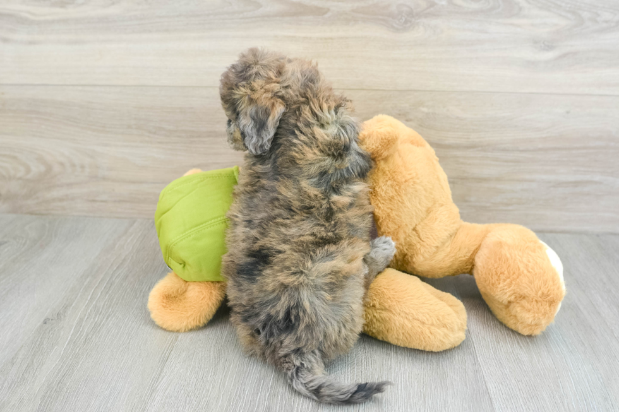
how much deeper in the frame is the point at <128, 121> than the point at <337, 237>
I need it in centimeters.
about 22.0 centimeters
how much deeper in the frame is the point at <575, 40> than the point at <209, 217>
I need it in centimeters.
about 9.7 centimeters
camera to the puppy at <298, 223> distance pls
I need it in centimeters.
about 52.4 centimeters
does the teddy bear at <400, 219> sit further than 100 centimeters away from the lens
no
